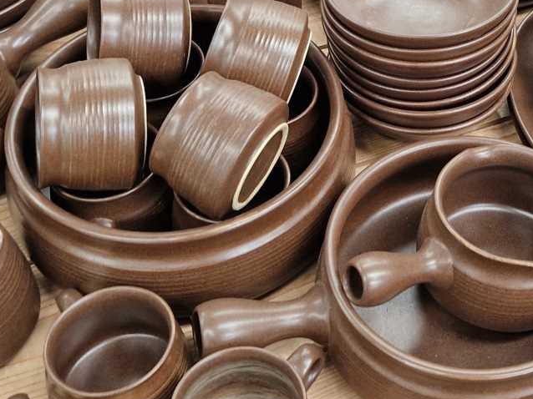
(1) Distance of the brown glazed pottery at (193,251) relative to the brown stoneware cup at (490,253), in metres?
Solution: 0.207 metres
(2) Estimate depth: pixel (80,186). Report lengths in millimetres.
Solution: 1011 millimetres
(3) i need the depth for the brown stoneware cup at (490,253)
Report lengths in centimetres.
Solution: 101.3 centimetres
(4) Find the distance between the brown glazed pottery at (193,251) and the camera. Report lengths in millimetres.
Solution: 996 millimetres
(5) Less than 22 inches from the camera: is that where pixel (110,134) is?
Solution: No
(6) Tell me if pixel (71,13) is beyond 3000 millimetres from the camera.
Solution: No
